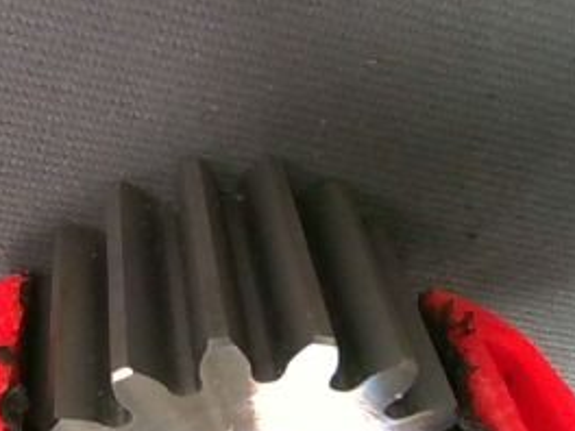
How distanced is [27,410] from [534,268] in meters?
0.064

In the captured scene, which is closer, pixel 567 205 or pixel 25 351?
pixel 25 351

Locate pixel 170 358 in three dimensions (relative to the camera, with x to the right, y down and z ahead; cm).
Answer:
(-1.0, 1.3, 7.7)

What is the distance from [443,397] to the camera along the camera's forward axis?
82 mm

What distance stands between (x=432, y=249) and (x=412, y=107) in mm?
22

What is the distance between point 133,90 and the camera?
3.27 inches

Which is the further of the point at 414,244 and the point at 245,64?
the point at 414,244

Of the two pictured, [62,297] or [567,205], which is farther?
[567,205]

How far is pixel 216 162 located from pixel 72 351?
0.082 ft

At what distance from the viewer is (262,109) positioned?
88 millimetres

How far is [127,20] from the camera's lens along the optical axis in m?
0.078

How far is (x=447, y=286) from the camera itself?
11.1cm

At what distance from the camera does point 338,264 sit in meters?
0.087

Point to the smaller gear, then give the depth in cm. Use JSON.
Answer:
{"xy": [249, 416], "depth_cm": 7.8}

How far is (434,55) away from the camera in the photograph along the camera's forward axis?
8.8cm

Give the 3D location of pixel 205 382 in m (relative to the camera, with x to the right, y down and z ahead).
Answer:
(-0.007, 0.014, 0.074)

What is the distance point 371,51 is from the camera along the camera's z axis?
0.086 metres
